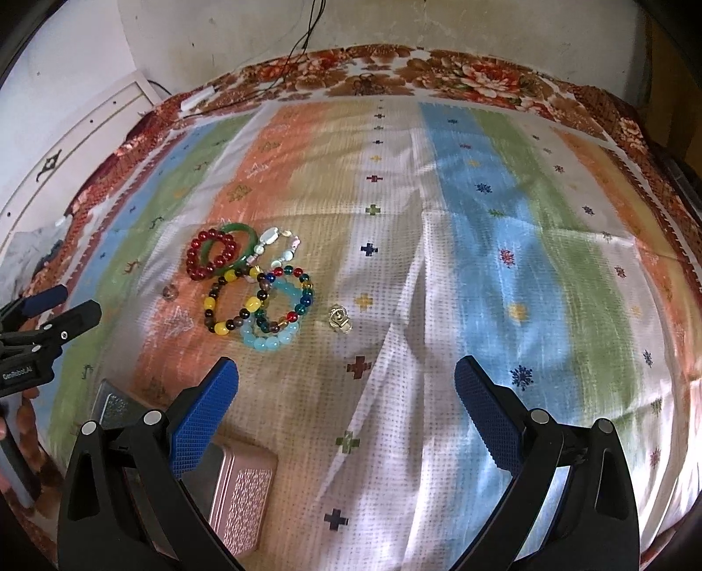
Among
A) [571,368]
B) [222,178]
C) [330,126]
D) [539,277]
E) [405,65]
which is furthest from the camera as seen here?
[405,65]

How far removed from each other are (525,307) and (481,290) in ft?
0.16

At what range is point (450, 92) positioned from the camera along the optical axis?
1.702 feet

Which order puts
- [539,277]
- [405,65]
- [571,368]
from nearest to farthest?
[571,368]
[539,277]
[405,65]

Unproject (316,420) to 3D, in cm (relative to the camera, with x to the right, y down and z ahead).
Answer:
(-2.4, 9.6, 17.8)

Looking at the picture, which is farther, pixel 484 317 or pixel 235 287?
pixel 235 287

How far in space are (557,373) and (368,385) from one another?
0.17 m

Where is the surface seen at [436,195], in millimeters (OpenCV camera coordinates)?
(101, -107, 291)

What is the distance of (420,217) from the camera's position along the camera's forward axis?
27.2cm

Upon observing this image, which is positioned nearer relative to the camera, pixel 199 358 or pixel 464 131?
pixel 199 358

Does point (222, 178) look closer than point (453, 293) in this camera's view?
No

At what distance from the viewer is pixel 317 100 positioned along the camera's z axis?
52.9 centimetres

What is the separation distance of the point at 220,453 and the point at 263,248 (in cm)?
21.3

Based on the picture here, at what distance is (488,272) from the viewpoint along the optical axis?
228 millimetres

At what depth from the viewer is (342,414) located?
0.18 metres

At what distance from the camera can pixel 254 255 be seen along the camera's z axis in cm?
27.6

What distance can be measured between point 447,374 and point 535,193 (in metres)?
0.29

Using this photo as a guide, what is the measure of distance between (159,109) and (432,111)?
1.02 m

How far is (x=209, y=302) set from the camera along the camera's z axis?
24.5 centimetres

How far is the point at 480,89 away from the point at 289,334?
75.6 cm

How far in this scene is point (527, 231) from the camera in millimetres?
252

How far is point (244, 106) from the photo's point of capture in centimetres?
58.9

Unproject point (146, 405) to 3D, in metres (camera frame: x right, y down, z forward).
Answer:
(-0.135, 0.078, 0.128)
